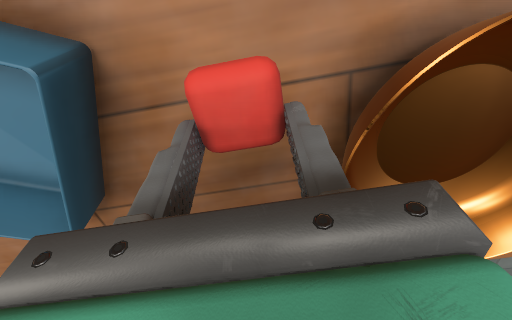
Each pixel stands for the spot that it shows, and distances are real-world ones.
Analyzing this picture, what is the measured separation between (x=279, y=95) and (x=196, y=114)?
4.4 centimetres

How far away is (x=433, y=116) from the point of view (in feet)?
0.828

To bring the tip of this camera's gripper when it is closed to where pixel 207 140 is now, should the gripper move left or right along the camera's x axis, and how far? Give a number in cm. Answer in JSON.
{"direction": "left", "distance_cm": 1.9}

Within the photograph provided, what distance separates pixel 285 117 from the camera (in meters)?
0.148

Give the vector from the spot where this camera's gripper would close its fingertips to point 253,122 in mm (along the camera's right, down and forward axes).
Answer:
(6, 0, -16)

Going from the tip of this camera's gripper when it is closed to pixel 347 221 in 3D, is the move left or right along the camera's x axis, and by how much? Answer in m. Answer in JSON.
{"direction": "right", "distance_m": 0.029}

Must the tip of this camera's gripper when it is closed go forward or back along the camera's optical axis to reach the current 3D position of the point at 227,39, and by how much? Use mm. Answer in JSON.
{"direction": "forward", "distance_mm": 61}

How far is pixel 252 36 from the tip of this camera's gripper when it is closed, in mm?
101

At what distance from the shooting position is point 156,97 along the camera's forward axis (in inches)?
9.44

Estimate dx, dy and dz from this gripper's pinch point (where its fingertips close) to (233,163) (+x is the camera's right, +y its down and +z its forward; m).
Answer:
(-0.017, 0.024, 0.137)

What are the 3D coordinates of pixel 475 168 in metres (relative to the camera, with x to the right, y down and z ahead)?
(0.250, 0.010, 0.293)

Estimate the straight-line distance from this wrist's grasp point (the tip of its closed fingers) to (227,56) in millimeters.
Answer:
99

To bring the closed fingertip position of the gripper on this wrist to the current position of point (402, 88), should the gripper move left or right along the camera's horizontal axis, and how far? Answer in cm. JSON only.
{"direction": "right", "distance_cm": 10.1}

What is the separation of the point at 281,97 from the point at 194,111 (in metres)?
0.046

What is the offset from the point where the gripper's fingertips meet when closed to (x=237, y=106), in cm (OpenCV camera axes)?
(-0.2, -0.7, -2.2)

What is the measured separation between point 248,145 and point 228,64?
44 millimetres

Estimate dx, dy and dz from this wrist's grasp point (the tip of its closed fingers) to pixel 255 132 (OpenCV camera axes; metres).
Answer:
(0.008, 0.005, -0.013)

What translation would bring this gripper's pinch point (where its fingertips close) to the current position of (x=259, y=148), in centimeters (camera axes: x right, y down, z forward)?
(1.2, 0.8, 12.6)

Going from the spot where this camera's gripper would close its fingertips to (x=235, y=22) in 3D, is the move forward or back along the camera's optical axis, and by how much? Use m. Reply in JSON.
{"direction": "forward", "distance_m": 0.054}

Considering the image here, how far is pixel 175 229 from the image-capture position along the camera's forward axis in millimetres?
66
